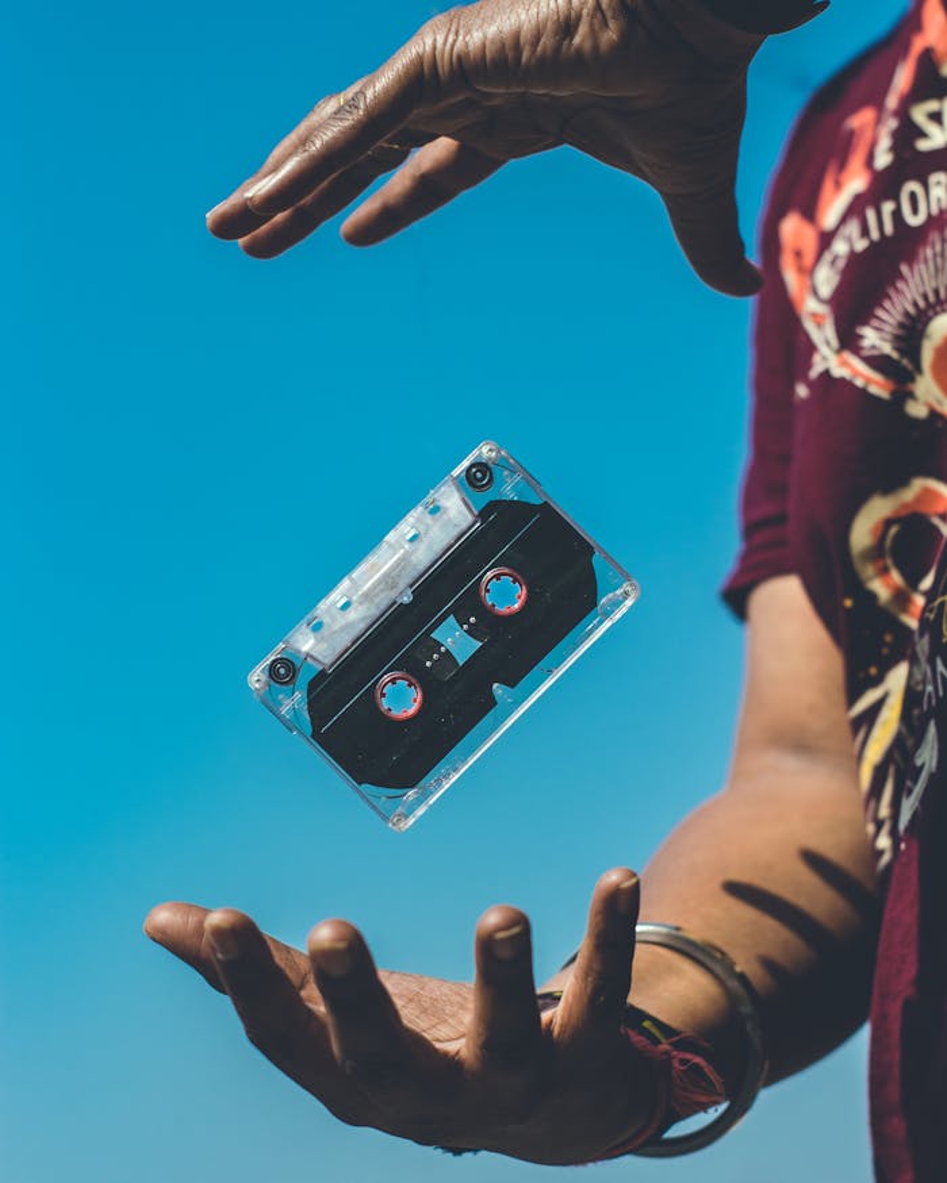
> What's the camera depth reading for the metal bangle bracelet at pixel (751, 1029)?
Its depth is about 67.3 cm.
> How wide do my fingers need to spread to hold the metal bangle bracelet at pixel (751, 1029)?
Probably around 6.3 cm.
